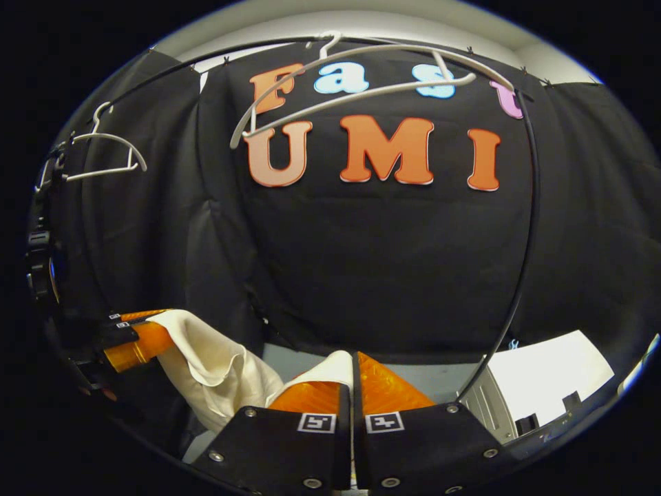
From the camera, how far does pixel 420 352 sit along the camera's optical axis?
117.0 centimetres

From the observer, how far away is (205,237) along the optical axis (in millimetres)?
1016

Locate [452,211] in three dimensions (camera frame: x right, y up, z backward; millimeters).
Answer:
(518, 180, -822)

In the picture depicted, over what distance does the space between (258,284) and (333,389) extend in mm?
1264

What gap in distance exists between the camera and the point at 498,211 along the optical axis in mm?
771

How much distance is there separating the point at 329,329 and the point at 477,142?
4.455 ft

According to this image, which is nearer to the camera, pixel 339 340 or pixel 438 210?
pixel 438 210

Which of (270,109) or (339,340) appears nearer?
(270,109)

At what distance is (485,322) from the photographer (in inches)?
38.97

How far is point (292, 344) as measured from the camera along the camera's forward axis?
1415 mm

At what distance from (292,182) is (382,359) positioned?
127.2 cm

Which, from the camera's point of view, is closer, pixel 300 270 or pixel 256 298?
pixel 300 270

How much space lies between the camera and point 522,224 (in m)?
0.758

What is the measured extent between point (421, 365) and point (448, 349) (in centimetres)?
21.3

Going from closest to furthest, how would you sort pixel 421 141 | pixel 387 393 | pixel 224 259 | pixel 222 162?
pixel 387 393 → pixel 421 141 → pixel 222 162 → pixel 224 259

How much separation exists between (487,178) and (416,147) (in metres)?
0.356

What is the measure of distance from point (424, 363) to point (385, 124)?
5.024 feet

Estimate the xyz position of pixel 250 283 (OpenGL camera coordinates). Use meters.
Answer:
(-0.493, -0.242, -1.265)

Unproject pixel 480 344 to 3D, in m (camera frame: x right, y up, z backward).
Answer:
(0.973, -0.715, -1.056)

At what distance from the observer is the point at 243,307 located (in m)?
1.255

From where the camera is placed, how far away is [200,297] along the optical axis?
97.9 centimetres

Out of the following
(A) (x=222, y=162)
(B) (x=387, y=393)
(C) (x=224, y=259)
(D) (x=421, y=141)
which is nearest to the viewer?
(B) (x=387, y=393)

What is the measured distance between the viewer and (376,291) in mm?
1038
